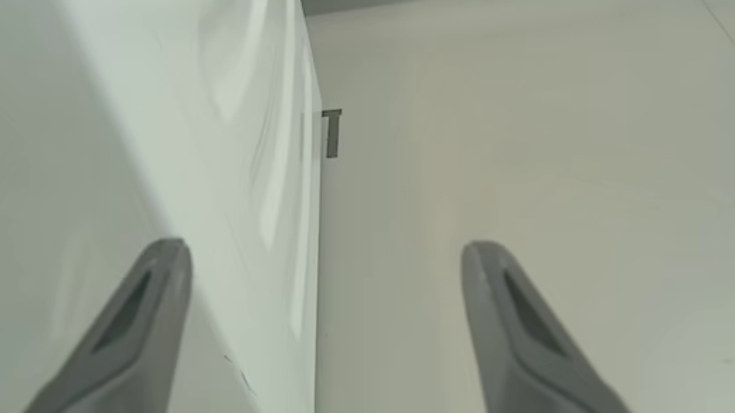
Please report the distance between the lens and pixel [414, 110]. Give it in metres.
approx. 0.727 metres
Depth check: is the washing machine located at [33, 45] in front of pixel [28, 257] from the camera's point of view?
yep
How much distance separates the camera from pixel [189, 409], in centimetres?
approx. 33.1 centimetres
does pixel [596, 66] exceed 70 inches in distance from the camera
nope
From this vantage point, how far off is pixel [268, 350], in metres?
approx. 0.366 metres
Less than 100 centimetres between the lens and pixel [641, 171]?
yep
